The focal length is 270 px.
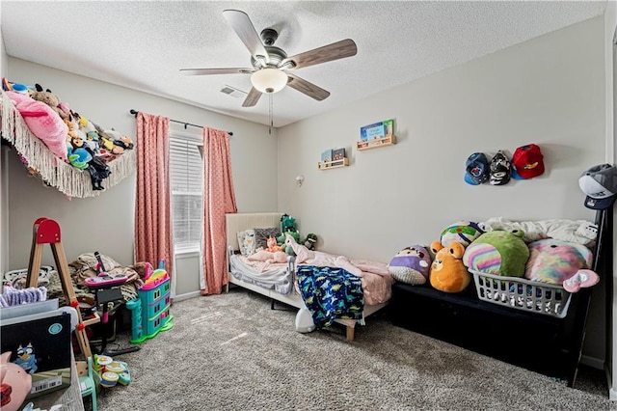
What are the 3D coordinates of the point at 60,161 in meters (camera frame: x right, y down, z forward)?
(-1.97, -0.35, 2.14)

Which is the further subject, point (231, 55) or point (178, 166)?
point (178, 166)

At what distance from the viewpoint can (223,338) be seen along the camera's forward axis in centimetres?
249

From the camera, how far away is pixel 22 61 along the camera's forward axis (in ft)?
8.24

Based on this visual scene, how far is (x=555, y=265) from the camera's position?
1857 millimetres

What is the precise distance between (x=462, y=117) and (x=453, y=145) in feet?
0.91

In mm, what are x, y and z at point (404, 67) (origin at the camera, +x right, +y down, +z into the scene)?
(971, -1400, 2729)

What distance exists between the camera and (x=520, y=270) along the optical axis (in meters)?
2.00

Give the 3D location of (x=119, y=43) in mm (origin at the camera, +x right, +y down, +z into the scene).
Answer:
(-1600, -1364, 2277)

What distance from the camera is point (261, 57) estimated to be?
80.2 inches

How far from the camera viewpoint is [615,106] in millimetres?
1723

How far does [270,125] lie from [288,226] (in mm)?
1690

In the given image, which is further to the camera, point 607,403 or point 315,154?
point 315,154

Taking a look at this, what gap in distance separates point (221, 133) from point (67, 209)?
1990 millimetres

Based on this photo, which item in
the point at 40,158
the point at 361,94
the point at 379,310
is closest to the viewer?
the point at 40,158

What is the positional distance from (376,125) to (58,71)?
341 cm

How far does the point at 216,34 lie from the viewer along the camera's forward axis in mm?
2174

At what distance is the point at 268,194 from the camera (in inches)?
181

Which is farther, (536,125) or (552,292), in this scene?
(536,125)

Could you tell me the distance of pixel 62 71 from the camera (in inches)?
106

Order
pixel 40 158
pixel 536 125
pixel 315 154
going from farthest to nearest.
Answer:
pixel 315 154 → pixel 536 125 → pixel 40 158

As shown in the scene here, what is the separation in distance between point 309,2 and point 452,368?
280 cm

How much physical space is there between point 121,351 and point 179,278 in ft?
4.56
